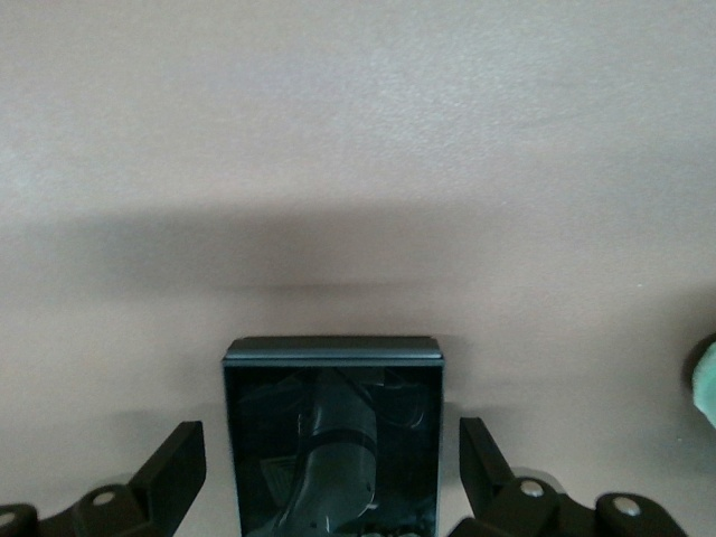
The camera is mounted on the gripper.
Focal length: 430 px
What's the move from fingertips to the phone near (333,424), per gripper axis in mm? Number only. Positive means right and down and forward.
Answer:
2, -11, -20
